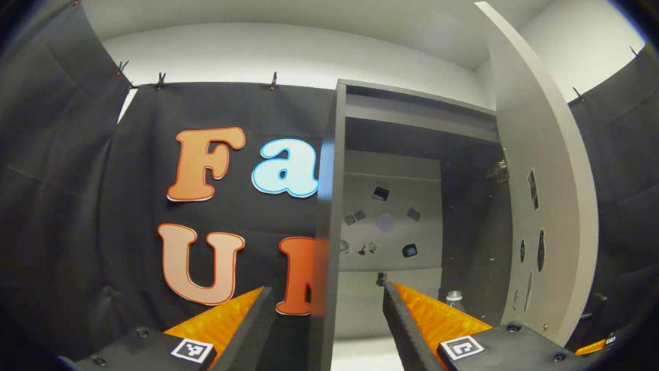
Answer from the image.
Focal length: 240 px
Operator: What's the distance from my viewpoint to the spot at column 261, row 254? Reply in plain English.
Robot: Roughly 0.68 metres from the viewpoint.
Operator: How far into the scene is the spot at column 284, row 20, counting from the camera? Reply in plain English.
Robot: Maybe 1.46 metres.
Operator: the spot at column 323, row 32 or the spot at column 467, row 291 nearer to camera
Reply in plain English.
Robot: The spot at column 467, row 291 sits closer.
